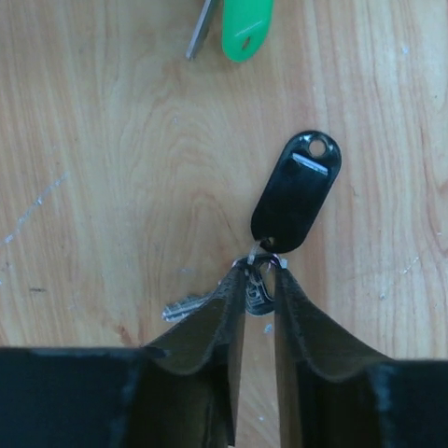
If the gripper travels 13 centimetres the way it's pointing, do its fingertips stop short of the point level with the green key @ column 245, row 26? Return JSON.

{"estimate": false}

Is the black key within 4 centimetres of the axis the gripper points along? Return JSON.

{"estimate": true}

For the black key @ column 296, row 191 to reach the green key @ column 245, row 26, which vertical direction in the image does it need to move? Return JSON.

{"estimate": "up"}

